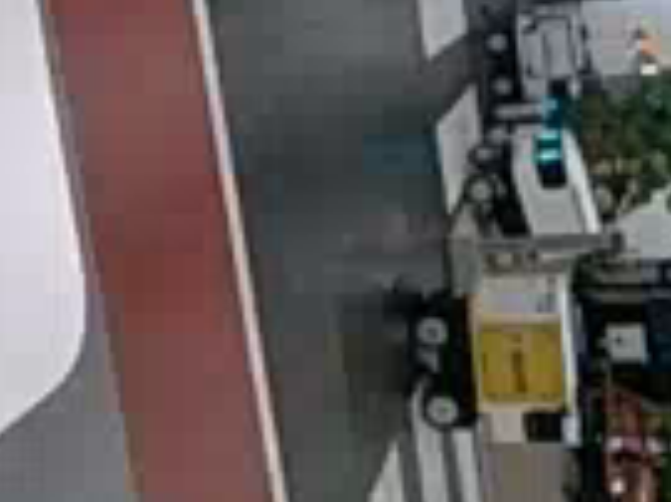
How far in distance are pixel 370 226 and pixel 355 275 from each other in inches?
15.43

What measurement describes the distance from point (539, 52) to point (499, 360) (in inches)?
184.96

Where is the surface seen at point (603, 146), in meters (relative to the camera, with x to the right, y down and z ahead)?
(1.960, -0.825, 8.848)

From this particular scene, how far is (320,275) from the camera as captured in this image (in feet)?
13.335

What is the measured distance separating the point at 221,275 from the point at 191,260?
0.213 metres

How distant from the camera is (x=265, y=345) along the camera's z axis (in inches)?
135.39

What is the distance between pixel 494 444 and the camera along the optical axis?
704.6cm

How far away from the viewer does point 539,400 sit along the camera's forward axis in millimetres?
5215

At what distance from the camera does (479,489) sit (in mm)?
6720

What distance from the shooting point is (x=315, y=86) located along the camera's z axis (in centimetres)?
423.6

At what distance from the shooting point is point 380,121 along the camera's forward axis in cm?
519.5

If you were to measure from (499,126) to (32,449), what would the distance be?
7.431 meters

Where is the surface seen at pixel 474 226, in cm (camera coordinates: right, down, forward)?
(82.7, -17.7, 726.5)

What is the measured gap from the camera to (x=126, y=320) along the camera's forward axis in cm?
256.5

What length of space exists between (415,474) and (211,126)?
256.5cm

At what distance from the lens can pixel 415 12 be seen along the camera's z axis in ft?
20.946

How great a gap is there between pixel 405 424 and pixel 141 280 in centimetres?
263.9

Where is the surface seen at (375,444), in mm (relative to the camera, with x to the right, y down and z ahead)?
(123, 760, 4555)
